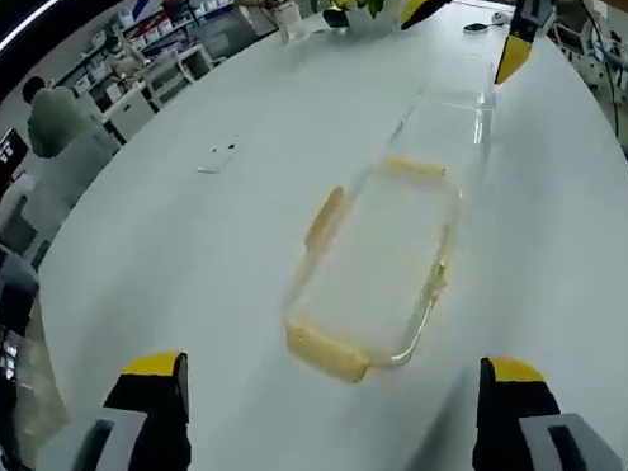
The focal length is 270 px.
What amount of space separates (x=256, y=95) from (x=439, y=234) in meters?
0.465

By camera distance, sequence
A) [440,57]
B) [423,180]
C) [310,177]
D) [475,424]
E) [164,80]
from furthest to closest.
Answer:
[164,80], [440,57], [310,177], [423,180], [475,424]

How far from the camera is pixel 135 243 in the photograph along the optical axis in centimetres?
33.6

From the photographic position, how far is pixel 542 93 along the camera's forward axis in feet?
0.905

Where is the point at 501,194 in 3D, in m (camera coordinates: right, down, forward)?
(0.176, -0.039, 0.206)

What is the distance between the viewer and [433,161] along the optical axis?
0.832 feet

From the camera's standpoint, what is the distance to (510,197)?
0.661 feet

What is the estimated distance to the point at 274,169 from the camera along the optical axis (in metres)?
0.319

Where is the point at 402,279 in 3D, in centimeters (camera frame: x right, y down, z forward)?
(6.7, 3.4, 19.5)

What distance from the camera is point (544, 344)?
12.7 centimetres

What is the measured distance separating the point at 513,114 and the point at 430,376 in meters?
0.343

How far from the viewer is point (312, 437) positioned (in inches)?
5.80

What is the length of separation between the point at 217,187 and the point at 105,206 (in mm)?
366

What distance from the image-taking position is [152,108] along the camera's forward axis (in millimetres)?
2212

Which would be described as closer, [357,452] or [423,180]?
[357,452]

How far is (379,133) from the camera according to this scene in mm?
303

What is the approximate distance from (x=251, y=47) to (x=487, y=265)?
1.165m

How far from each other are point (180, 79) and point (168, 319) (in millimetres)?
3035

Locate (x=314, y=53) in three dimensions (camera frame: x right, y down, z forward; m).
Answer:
(-0.009, -0.468, 0.580)

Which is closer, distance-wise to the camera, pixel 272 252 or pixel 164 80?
pixel 272 252

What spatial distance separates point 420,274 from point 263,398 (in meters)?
0.153

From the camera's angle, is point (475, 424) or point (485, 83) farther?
point (485, 83)

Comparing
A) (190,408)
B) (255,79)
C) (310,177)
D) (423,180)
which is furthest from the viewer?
(255,79)
